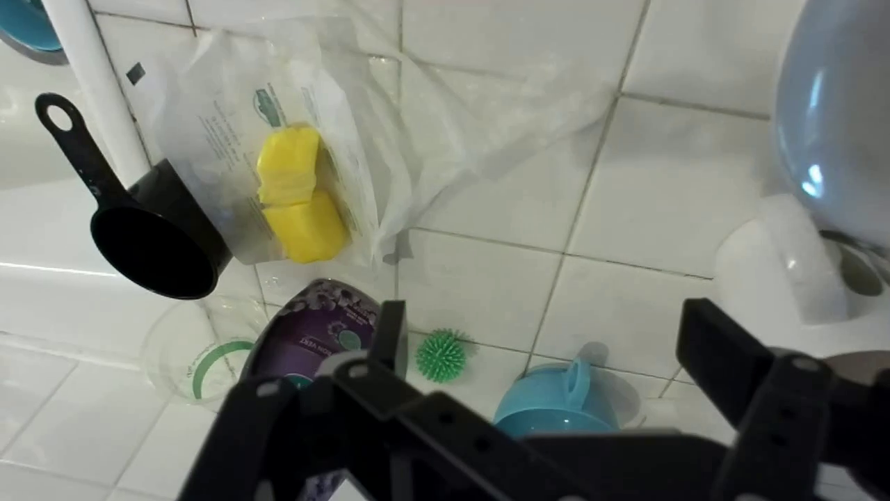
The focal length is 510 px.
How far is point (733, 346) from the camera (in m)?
0.130
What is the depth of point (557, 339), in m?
0.388
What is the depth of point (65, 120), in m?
0.266
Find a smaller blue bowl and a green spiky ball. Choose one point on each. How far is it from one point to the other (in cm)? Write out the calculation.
Smaller blue bowl: at (556, 401), depth ≈ 36.8 cm
Green spiky ball: at (441, 355), depth ≈ 38.4 cm
Gap across the image ≈ 8.9 cm
Depth gap = 38.4 - 36.8 = 1.6 cm
Straight-line distance = √(gap across the image² + depth gap²) = √(8.9² + 1.6²) = 9.0 cm
